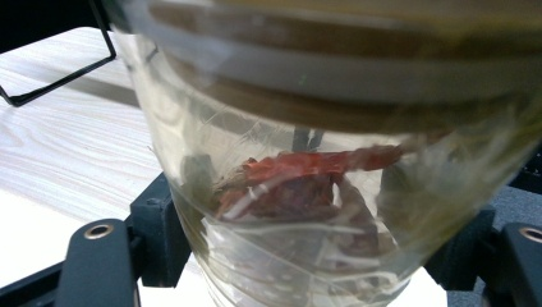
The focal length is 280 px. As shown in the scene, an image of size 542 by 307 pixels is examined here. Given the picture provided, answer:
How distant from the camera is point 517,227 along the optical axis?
0.064m

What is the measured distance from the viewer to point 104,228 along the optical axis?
65 millimetres

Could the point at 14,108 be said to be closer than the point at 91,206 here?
No

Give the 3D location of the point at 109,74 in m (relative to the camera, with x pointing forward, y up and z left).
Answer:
(0.500, 0.142, 0.292)

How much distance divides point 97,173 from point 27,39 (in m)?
0.524

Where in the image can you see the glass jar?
(307, 192)

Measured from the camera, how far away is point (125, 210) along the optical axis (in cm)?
28.8

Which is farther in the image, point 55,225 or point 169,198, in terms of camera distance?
point 55,225

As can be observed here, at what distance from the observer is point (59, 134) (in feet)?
1.229

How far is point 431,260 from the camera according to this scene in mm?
77

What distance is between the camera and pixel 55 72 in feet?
1.646

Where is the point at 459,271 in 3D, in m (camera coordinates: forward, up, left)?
(0.071, -0.031, -0.049)

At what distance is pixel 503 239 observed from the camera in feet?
0.207

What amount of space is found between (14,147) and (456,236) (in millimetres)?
471

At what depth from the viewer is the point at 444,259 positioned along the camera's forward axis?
2.84 inches

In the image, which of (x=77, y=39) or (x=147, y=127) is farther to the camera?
(x=77, y=39)

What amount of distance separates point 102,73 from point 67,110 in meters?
0.118

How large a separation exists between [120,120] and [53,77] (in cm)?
20.6
